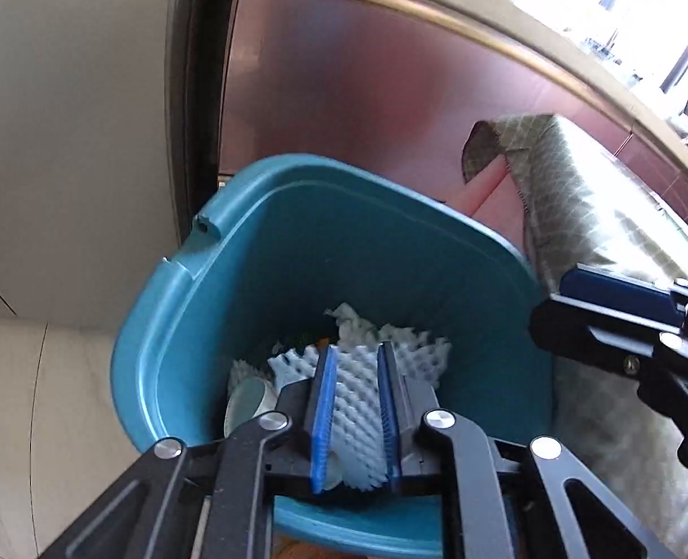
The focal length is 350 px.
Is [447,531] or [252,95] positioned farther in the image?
[252,95]

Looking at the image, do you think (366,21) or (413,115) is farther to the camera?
(413,115)

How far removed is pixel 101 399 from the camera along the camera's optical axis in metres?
0.611

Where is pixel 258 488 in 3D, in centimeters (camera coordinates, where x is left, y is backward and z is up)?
(1.7, -5.6, -4.0)

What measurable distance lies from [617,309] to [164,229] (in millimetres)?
479

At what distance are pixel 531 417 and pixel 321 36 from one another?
0.404 metres

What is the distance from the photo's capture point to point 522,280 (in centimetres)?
18.5

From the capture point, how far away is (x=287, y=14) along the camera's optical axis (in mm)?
292

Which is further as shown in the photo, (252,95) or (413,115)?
(413,115)

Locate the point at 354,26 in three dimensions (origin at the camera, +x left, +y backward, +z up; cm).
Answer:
(-0.9, -31.2, 28.2)

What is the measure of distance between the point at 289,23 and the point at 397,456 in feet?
1.315

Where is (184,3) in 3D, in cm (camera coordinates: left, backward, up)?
(15.7, -22.6, 26.1)

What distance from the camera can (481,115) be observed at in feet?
1.413

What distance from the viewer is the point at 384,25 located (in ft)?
1.027

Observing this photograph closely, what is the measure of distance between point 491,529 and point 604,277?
0.134 meters

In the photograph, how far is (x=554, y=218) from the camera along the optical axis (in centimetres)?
19.1

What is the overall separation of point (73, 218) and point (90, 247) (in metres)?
0.064

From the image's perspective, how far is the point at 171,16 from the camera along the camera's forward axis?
8.17 inches

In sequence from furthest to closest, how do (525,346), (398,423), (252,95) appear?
(252,95) → (525,346) → (398,423)

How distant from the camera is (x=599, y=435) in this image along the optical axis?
10.1 cm

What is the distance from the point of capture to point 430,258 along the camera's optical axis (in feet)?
0.683

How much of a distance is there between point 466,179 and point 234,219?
33.1 cm

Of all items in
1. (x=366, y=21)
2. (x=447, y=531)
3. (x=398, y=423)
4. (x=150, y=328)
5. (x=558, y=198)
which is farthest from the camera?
(x=366, y=21)
